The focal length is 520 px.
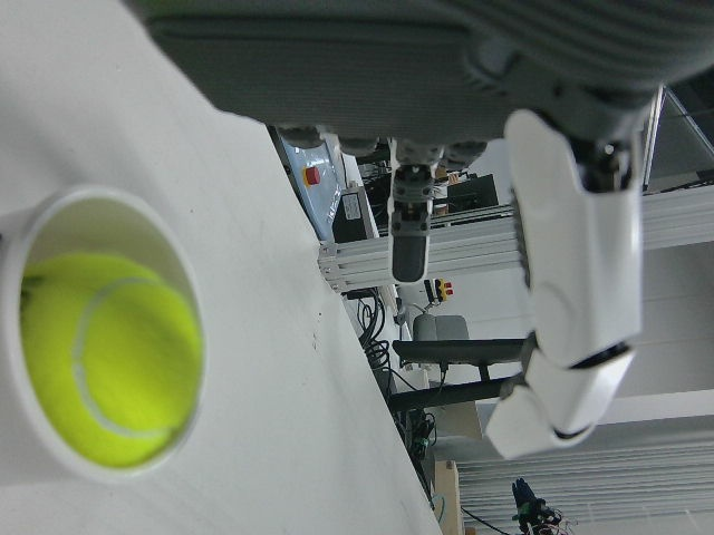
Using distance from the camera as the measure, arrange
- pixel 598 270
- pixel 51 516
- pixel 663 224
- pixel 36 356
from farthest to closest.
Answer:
pixel 663 224, pixel 51 516, pixel 36 356, pixel 598 270

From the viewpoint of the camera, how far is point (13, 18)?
9.97 inches

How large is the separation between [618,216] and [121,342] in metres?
0.178

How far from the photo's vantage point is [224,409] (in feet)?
1.301

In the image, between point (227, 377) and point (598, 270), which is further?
point (227, 377)

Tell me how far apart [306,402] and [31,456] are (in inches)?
17.07

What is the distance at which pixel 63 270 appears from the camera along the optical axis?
19.2 centimetres

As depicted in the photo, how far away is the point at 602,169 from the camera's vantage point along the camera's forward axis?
0.077m

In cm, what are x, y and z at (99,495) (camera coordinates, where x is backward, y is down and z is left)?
(-26.4, 11.8, 13.3)

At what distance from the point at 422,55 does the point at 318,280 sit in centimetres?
59.9

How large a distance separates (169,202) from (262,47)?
31.1 centimetres

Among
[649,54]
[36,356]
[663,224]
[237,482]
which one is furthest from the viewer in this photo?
[663,224]

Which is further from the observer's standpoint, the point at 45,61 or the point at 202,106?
the point at 202,106

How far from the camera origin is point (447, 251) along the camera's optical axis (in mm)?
641

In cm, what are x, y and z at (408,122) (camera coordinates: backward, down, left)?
(-8.8, -2.4, -0.9)

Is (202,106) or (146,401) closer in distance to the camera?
(146,401)

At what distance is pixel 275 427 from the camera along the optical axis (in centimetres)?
47.9

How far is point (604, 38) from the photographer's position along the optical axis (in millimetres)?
61

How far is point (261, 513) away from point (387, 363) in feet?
2.326

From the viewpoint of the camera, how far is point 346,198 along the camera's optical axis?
106.2 cm

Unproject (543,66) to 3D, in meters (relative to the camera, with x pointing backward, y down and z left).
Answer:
(-0.070, -0.027, -0.025)

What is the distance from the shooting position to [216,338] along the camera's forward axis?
0.401m
